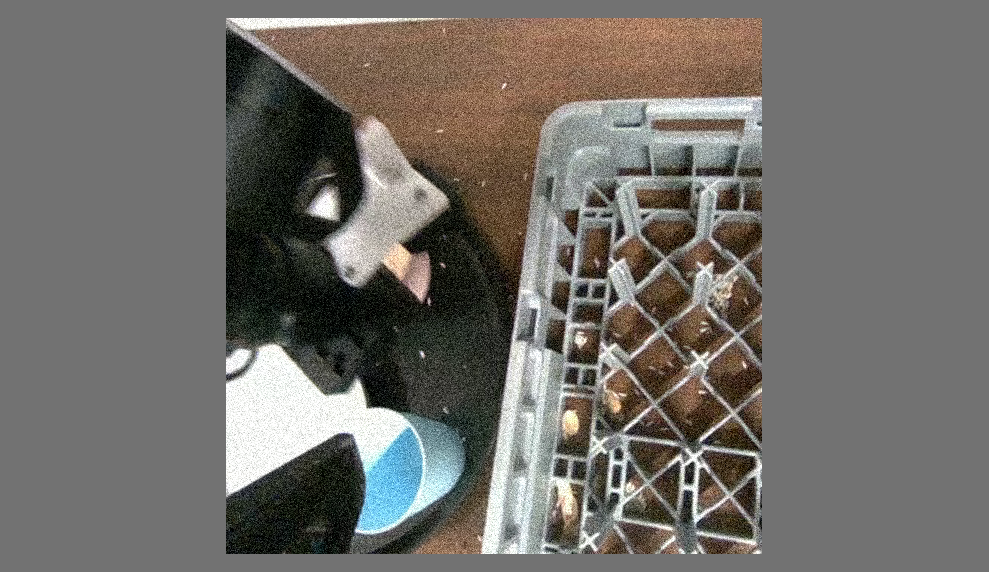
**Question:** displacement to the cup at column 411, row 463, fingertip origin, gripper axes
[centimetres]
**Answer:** left: 10.6; down: 18.2; forward: 18.1

